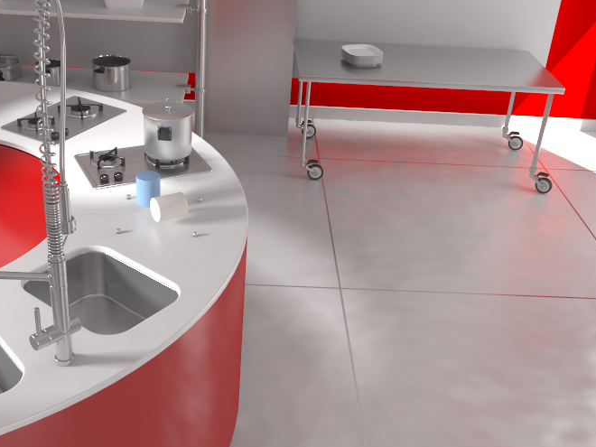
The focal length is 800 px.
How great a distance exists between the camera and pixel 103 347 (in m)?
2.05

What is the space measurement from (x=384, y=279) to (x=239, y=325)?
149 centimetres

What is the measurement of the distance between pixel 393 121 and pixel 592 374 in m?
2.81

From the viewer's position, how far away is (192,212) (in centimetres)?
270

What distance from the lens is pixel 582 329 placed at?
381 centimetres

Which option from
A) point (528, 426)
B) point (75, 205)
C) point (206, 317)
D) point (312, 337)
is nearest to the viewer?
point (206, 317)

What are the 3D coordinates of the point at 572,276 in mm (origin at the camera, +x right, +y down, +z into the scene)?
(1414, 275, 4209)

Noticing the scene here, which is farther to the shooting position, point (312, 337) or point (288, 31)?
point (288, 31)

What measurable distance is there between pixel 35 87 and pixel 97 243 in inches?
56.4

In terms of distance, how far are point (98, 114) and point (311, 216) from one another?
5.14ft

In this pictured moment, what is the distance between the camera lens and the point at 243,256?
2.57 m

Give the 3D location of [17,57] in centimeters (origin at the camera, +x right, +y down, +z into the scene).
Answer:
(-179, -106, 503)

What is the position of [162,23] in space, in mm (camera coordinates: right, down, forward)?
(-879, -1298, 5162)

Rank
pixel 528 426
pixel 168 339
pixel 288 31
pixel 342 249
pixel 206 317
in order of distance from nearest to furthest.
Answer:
pixel 168 339
pixel 206 317
pixel 528 426
pixel 342 249
pixel 288 31

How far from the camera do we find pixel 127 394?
203 centimetres

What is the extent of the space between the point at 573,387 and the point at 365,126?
110 inches

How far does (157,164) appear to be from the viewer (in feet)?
9.71

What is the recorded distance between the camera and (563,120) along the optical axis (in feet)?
19.5

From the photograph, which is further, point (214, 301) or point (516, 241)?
point (516, 241)

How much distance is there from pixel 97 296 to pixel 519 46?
149 inches

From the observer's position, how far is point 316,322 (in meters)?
3.69

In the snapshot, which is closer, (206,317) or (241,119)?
(206,317)

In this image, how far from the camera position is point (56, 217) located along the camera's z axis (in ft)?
5.84
